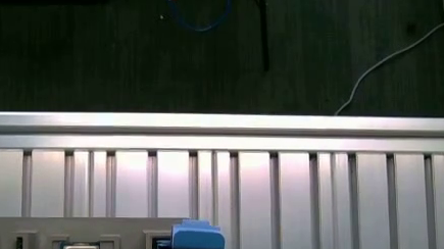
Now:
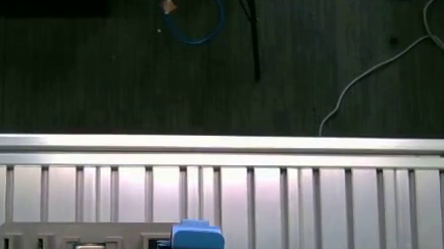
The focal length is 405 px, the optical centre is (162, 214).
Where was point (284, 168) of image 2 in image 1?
[314, 153]
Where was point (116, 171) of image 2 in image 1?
[113, 157]
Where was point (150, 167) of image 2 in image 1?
[154, 152]
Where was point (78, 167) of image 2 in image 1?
[67, 152]
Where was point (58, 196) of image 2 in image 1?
[43, 186]
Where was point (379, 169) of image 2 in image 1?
[426, 155]
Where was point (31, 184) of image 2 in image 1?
[10, 171]
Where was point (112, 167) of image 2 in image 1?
[108, 152]
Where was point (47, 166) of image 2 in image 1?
[30, 151]
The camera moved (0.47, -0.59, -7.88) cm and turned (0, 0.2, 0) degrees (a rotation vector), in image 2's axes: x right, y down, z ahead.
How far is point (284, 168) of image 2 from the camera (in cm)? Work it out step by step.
Same point in image 1: (314, 153)
Lens distortion: small
With the camera's turn undone = (314, 153) rotated by (0, -0.2, 0) degrees = (312, 153)
Disparity in x = 312 − 284 = 28 px
Pixels from centre = 312 − 162 = 150 px
Depth = (focal length × move right − pixels from centre × move ahead) / disparity = (405 × 0.47 − 150 × (-7.88)) / 28 = (190.35 − (-1182)) / 28 = 1372.35 / 28 = 49.0 cm
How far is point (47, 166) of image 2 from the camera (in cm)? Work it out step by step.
Same point in image 1: (30, 151)
Lens distortion: small
With the camera's turn undone = (30, 151) rotated by (0, -0.2, 0) degrees = (28, 151)
Disparity in x = 28 − 47 = -19 px
Pixels from centre = 28 − 162 = -134 px
Depth = (focal length × move right − pixels from centre × move ahead) / disparity = (405 × 0.47 − (-134) × (-7.88)) / (-19) = (190.35 − 1055.92) / (-19) = -865.57 / (-19) = 45.6 cm
